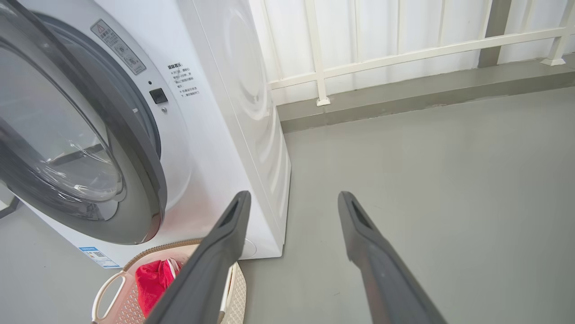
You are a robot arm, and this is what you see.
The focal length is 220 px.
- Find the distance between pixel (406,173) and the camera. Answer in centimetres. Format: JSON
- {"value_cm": 77.0}
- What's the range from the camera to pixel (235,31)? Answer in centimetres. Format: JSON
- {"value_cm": 47.1}
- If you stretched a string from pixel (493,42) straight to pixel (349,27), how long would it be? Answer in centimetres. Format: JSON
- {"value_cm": 69.3}
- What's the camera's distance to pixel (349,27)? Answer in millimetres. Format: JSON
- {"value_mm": 1078}
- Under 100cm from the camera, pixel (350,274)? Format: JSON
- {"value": true}
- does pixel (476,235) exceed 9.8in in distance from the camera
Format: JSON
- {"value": true}
